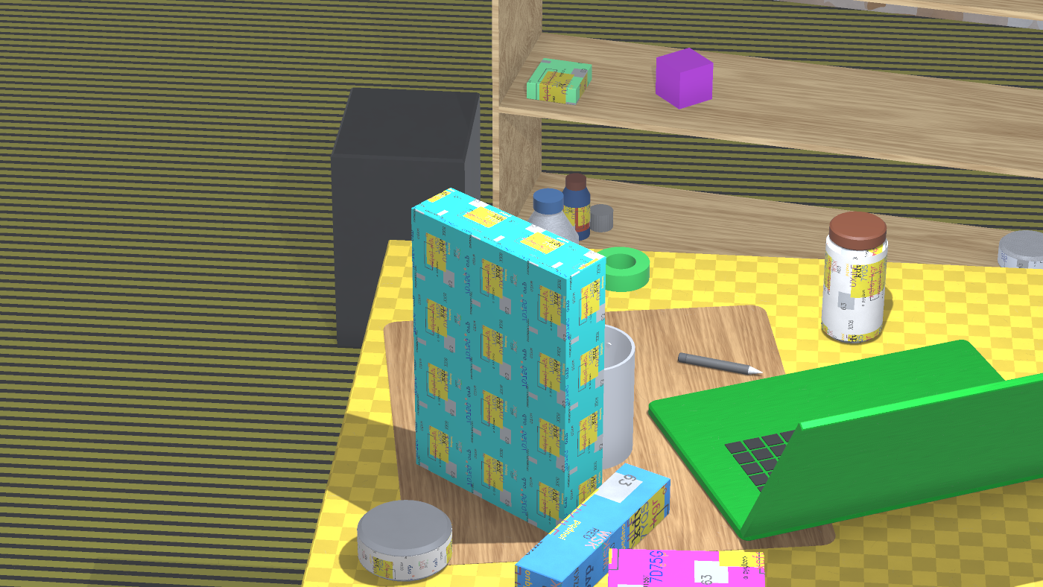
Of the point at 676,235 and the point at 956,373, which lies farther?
the point at 676,235

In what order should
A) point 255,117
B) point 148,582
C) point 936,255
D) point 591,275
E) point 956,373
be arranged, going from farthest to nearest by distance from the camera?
point 255,117 → point 936,255 → point 148,582 → point 956,373 → point 591,275

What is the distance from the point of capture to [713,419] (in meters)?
2.95

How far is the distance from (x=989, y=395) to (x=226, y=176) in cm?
268.0

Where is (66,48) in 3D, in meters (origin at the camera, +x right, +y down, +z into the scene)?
(-0.825, -0.445, 5.597)

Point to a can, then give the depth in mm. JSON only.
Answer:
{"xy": [404, 540], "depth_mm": 2738}

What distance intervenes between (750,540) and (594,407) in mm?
192

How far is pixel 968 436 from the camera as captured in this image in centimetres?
273.9

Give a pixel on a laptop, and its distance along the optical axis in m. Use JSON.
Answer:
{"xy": [857, 443], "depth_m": 2.674}

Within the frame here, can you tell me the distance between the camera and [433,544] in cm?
273.5

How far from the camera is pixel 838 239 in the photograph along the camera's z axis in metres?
3.04

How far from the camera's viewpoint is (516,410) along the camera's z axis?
2.77 m

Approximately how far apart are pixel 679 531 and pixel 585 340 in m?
0.22

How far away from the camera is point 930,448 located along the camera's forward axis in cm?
273.6

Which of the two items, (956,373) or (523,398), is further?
(956,373)

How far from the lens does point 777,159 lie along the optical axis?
5234mm

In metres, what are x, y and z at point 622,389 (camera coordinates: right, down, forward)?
(0.094, 0.089, 2.865)

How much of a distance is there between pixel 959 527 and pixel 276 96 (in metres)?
2.80

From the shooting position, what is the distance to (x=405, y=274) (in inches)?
126.38
